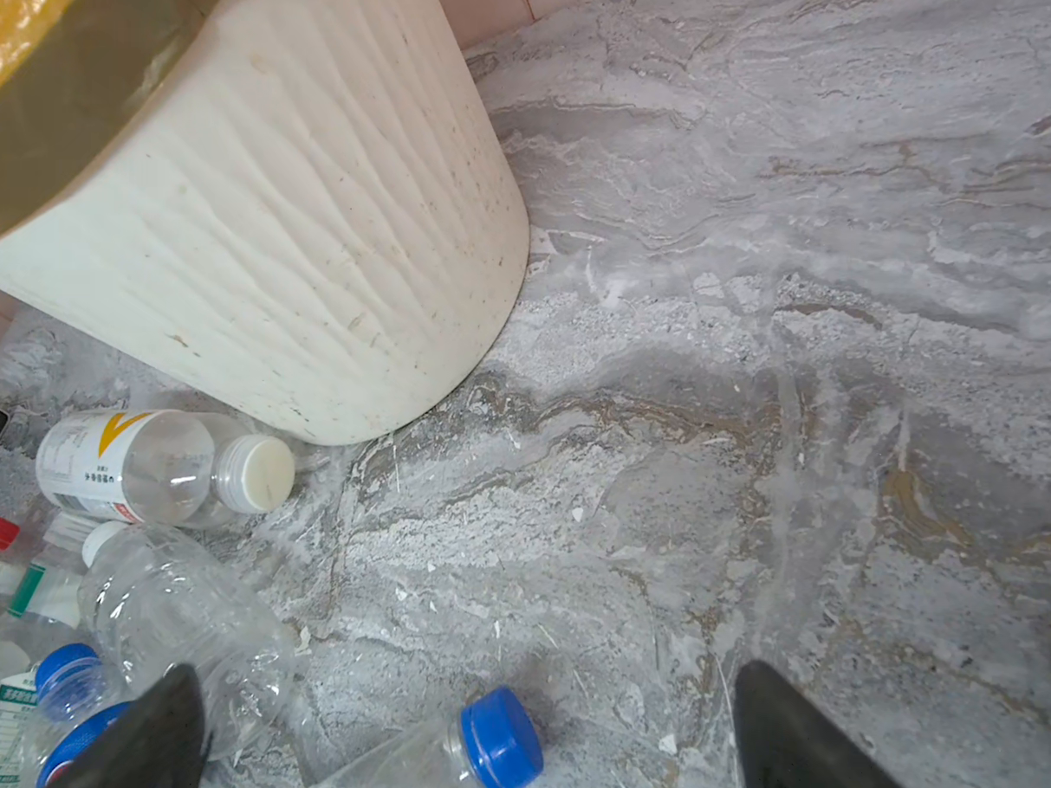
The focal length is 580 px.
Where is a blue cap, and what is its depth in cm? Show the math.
Location: (502, 744)
Edges: (471, 760), (533, 726)
Apparent span = sqrt((533 - 471)^2 + (760 - 726)^2) = 71 px
Actual span: about 2.4 cm
Depth = focal length * actual span / apparent span = 580 * 2.4 / 71 = 19.6 cm
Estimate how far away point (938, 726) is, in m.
0.177
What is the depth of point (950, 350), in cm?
22.1
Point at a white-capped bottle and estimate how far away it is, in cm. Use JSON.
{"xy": [121, 466], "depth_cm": 33.2}
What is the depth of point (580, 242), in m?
0.333
